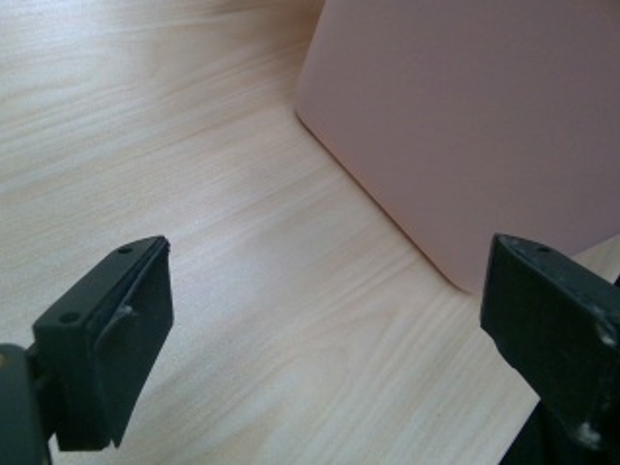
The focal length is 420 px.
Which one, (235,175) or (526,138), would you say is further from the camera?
(235,175)

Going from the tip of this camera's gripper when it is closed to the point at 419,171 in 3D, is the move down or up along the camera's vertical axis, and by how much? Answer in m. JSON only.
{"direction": "up", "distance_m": 0.035}

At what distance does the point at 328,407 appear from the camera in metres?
0.165

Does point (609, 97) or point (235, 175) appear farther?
point (235, 175)

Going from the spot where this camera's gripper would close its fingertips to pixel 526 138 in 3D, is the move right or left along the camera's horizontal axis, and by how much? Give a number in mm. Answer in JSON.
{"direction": "right", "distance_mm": 74}

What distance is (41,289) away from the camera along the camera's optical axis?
14.7cm

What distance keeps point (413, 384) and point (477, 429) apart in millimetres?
34

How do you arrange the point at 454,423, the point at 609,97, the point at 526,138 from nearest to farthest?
the point at 609,97
the point at 526,138
the point at 454,423

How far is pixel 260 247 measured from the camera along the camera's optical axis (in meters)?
0.187

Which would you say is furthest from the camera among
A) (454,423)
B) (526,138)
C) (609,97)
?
(454,423)

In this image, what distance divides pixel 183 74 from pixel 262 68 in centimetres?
4.7

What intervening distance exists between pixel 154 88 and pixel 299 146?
0.079 meters

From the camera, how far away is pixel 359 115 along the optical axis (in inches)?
7.91

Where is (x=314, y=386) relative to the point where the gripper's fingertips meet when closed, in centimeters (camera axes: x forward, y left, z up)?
(5.3, 0.2, -5.3)

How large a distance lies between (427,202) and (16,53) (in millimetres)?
205

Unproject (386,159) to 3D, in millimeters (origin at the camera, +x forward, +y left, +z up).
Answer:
(203, -36, 35)

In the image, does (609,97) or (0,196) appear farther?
(0,196)

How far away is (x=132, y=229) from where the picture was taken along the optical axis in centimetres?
17.0

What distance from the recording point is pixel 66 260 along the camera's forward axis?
155 millimetres

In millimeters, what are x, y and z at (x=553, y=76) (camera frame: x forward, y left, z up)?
(139, -78, 50)

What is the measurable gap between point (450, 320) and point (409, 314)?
0.074 feet

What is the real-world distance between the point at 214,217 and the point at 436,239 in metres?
0.106

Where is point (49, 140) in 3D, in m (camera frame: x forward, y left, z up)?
(0.174, 0.112, 0.040)

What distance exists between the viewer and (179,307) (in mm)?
162

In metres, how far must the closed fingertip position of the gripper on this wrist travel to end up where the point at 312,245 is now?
0.084

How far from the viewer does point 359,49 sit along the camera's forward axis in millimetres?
183

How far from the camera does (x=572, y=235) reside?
16.0 cm
